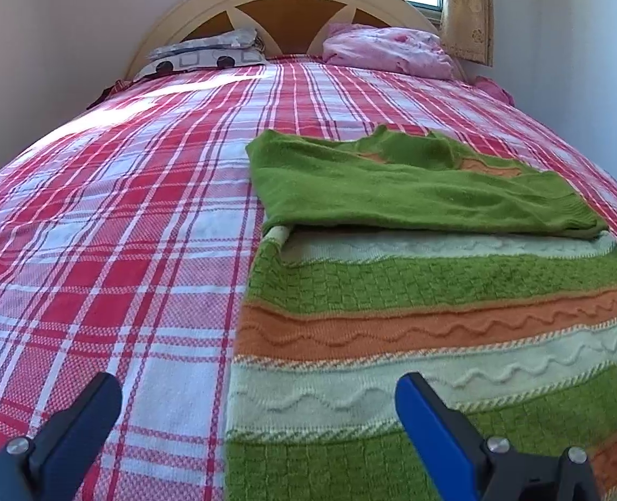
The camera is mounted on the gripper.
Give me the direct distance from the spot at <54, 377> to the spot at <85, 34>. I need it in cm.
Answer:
212.3
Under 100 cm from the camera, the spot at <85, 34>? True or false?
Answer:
False
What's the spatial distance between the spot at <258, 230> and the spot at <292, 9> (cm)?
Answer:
164.8
